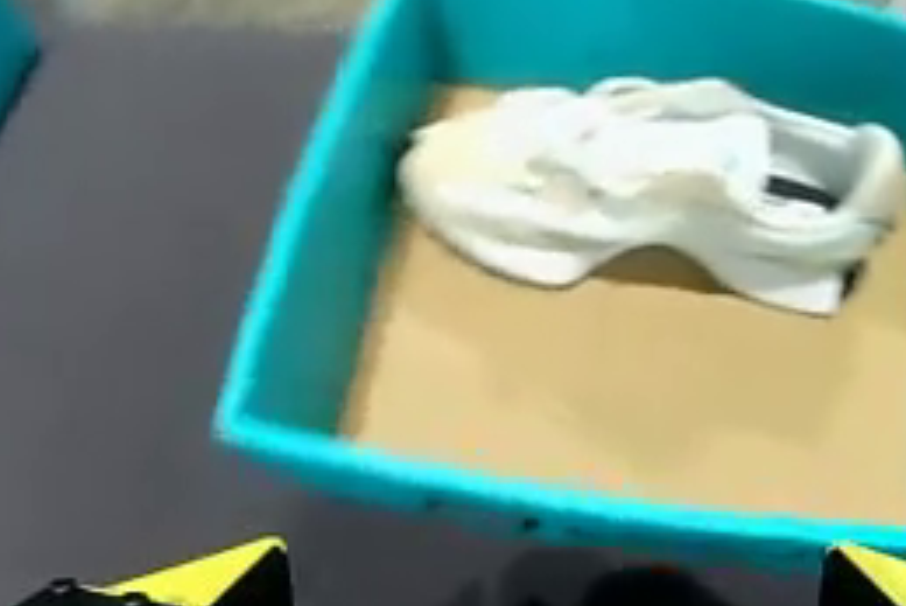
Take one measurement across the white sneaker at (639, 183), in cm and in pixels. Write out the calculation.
Actual size: about 28.0 cm
Edge pixels: (404, 159), (898, 211)
Size in the image = sqrt((898 - 404)^2 + (211 - 159)^2) = 497 px
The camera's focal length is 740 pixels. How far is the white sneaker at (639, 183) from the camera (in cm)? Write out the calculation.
Depth = focal length * actual size / size in the image = 740 * 28.0 / 497 = 41.7 cm
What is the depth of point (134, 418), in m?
0.412
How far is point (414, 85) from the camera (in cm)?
45.3
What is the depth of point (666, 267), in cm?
46.2
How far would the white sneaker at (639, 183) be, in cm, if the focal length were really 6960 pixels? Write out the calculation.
Depth = focal length * actual size / size in the image = 6960 * 28.0 / 497 = 392.1 cm
